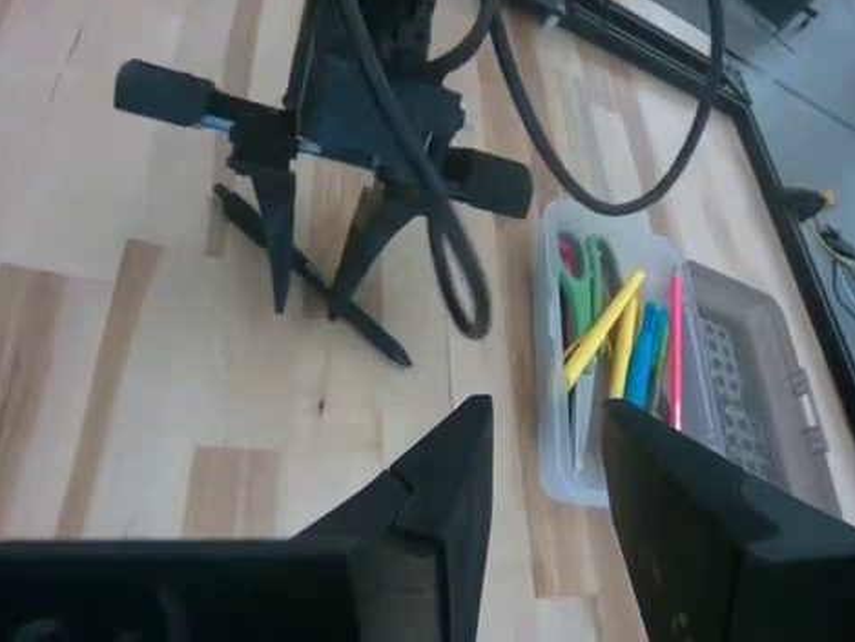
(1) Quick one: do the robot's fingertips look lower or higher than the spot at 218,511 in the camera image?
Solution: In the camera image, the robot's fingertips appear higher than the spot at 218,511.
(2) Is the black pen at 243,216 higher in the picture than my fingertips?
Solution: Yes.
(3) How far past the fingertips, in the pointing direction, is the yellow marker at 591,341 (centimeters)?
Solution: 26.1 cm ahead.
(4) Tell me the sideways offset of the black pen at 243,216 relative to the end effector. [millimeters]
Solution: Something like 151 mm left.
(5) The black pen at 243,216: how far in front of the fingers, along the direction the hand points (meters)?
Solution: Looks like 0.230 m.
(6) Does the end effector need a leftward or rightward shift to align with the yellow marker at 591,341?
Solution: It's right for the yellow marker at 591,341.
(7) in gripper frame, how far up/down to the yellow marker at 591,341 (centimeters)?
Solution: The gripper should go 9.5 cm down.
